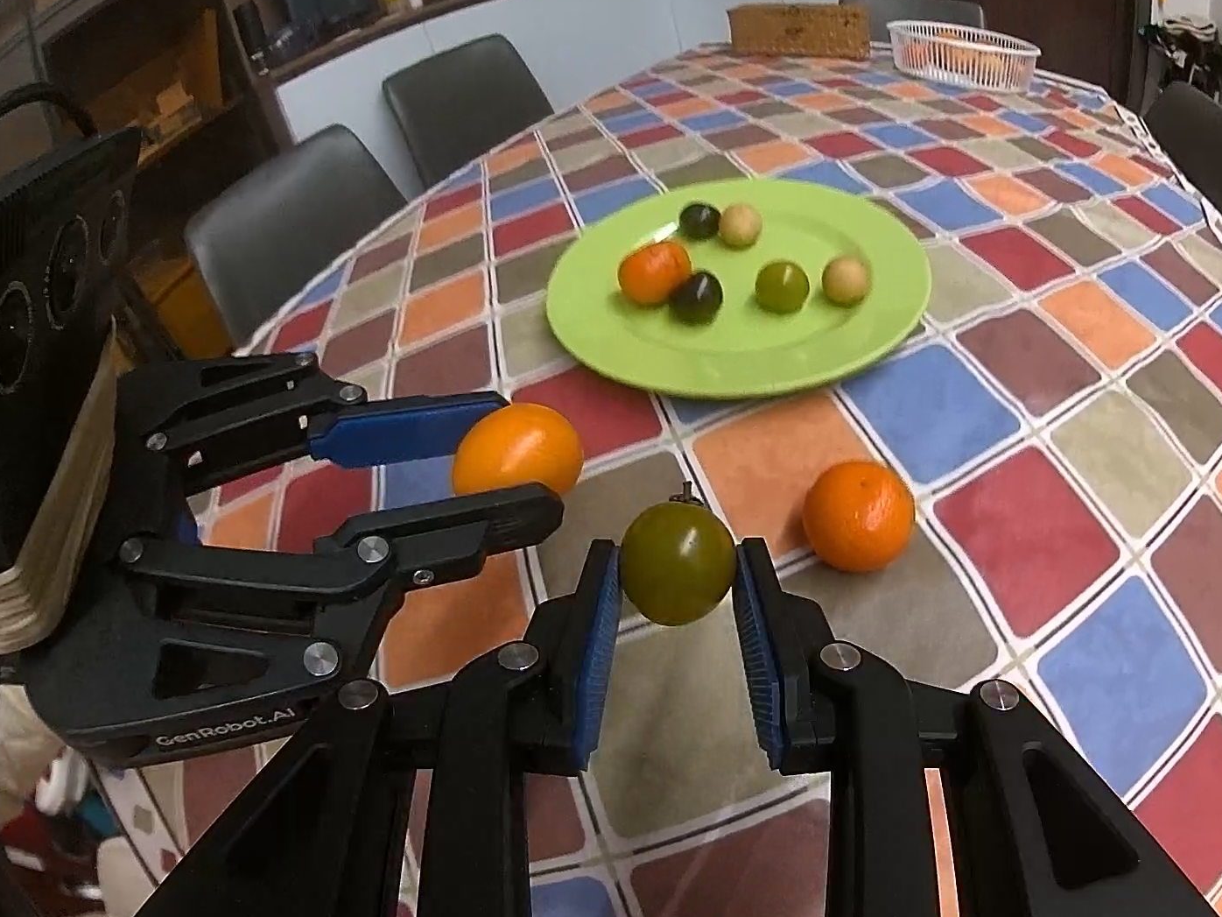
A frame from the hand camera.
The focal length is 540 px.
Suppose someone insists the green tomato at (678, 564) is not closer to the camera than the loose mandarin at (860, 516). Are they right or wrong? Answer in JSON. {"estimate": "wrong"}
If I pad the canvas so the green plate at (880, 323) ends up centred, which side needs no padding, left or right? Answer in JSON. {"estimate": "left"}
